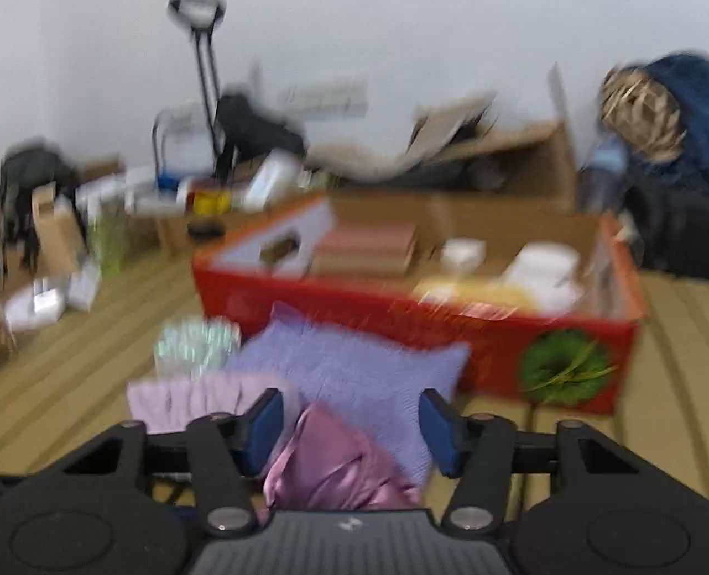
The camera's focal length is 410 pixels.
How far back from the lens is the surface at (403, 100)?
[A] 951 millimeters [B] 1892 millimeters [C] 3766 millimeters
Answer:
A
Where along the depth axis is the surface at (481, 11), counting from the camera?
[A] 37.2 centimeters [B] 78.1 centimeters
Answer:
B
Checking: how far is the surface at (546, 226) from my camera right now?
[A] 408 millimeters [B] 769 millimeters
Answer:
A
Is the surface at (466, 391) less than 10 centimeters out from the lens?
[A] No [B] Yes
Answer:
A
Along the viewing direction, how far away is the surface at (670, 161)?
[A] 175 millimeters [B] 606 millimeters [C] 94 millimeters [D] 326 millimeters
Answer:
B
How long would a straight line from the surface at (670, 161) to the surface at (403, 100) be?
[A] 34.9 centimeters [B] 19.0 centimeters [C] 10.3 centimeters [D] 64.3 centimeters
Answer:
D
